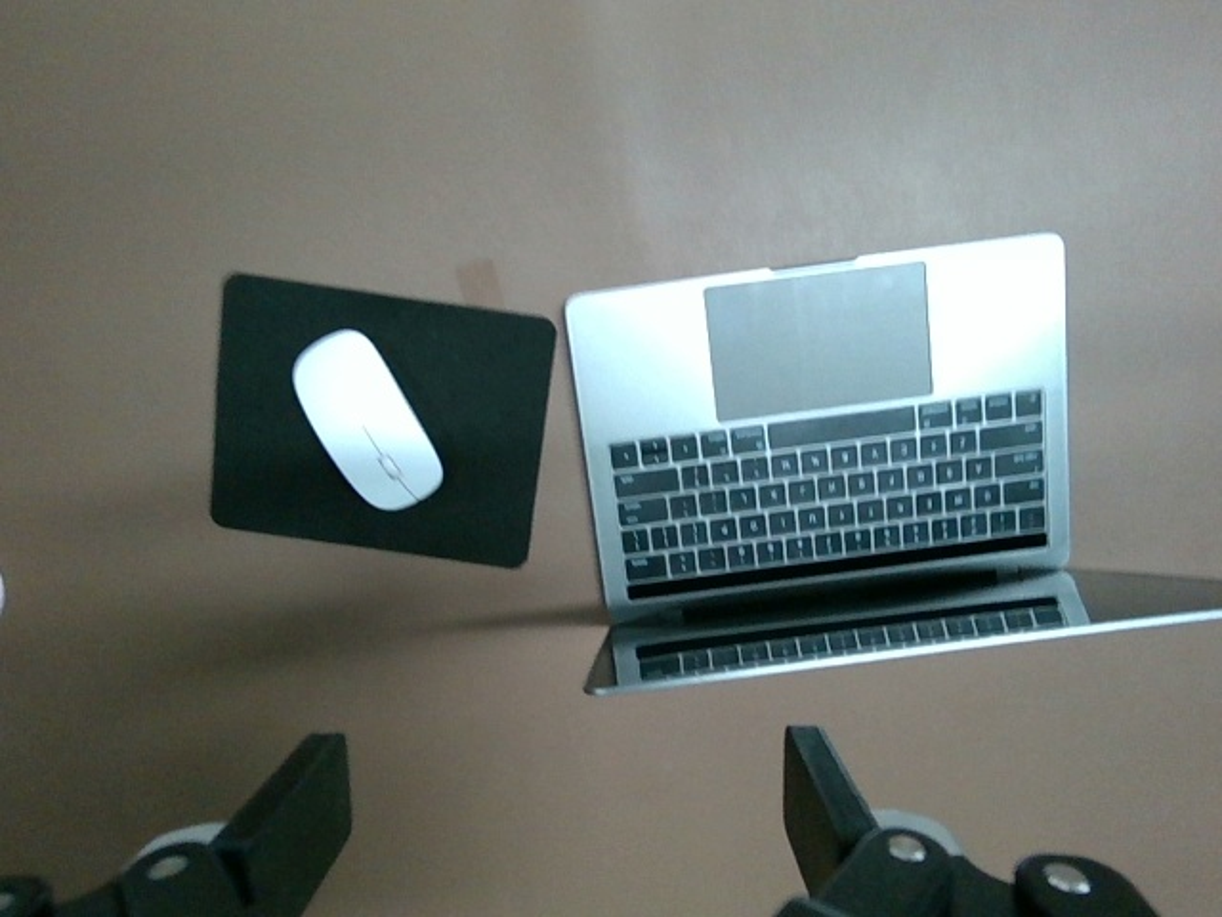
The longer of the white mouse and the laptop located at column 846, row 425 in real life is the laptop.
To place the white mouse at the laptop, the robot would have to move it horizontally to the right in the image.
